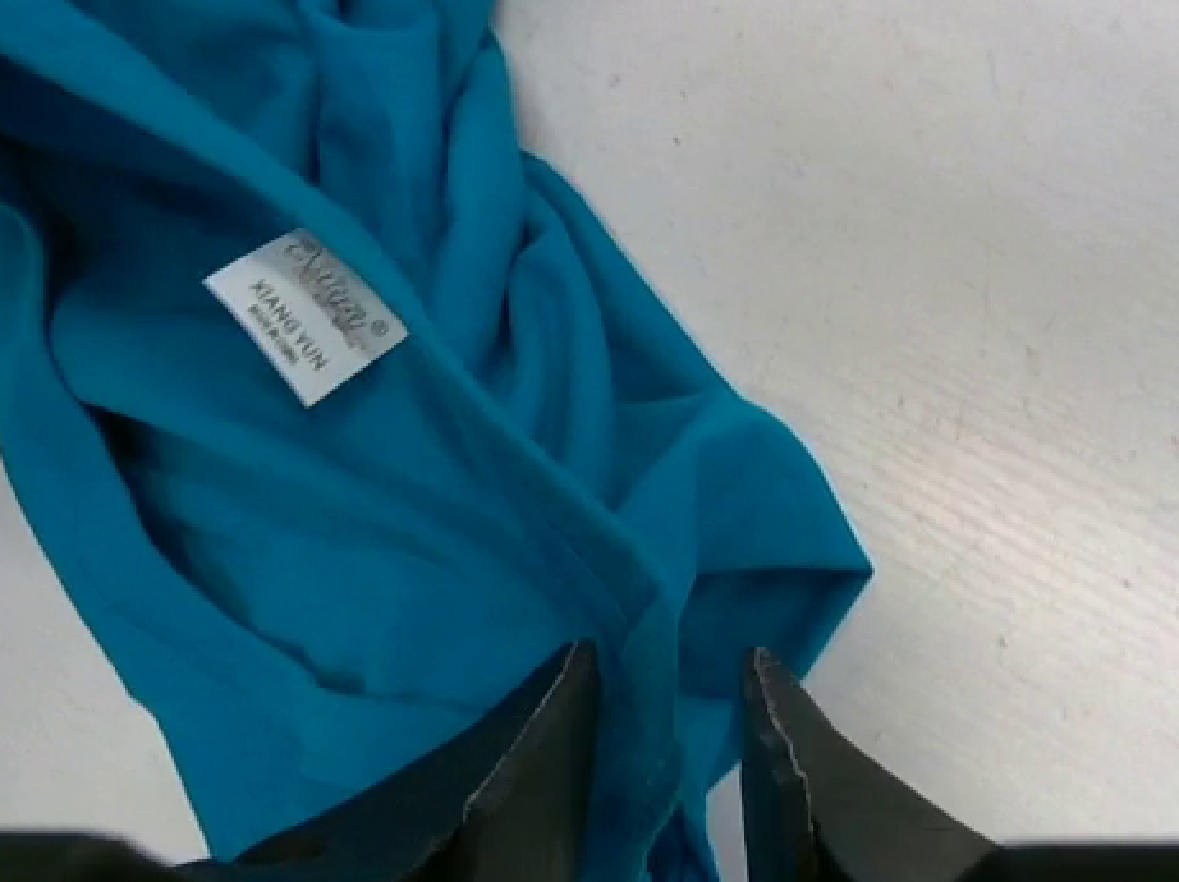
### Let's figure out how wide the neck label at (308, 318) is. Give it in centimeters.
2.5 centimeters

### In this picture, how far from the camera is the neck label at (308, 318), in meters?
0.166 meters

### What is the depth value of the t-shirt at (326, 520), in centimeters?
18.1 centimeters

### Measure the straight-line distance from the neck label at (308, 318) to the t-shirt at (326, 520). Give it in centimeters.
3.6 centimeters

